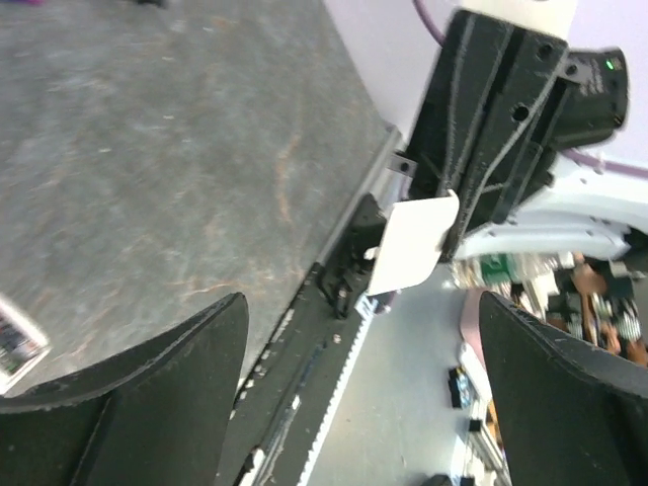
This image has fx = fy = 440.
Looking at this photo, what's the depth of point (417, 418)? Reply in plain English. Point (417, 418) appears at a camera distance of 0.662 metres.
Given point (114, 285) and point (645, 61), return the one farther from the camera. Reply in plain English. Comparing point (645, 61) and point (114, 285), the more distant object is point (645, 61).
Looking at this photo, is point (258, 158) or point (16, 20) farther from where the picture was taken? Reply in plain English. Comparing point (258, 158) with point (16, 20), the object at greater depth is point (258, 158).
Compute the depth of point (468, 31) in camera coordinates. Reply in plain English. From the viewpoint of this photo, point (468, 31) is 0.211 metres away.
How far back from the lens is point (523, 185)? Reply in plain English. Point (523, 185) has a depth from the camera of 0.237 metres.
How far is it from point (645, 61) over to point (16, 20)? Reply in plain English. Going straight from point (645, 61) to point (16, 20) covers 0.721 metres.
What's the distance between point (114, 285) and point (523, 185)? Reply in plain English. distance from point (114, 285) to point (523, 185) is roughly 0.289 metres
